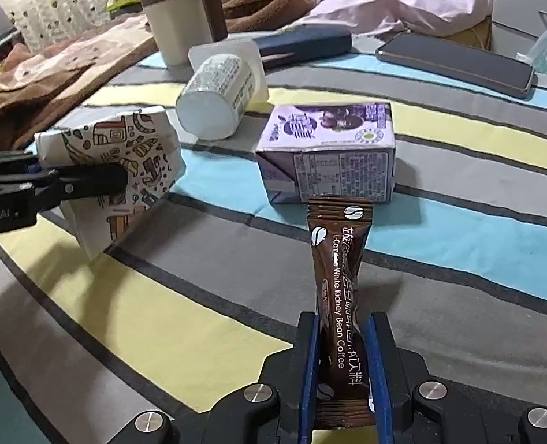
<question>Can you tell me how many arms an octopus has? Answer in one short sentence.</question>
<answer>An octopus has eight arms.</answer>
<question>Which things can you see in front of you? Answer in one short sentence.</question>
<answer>I can see a coffee sachet, a purple carton, a white container, a patterned paper item, a phone and gripper fingers on a cloth.</answer>
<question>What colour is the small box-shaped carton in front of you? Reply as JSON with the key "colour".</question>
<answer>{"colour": "purple"}</answer>
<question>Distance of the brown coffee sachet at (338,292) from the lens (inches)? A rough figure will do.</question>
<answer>5 inches</answer>
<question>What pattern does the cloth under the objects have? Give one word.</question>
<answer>Striped</answer>
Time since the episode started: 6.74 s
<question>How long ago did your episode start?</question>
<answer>6.74 seconds ago</answer>
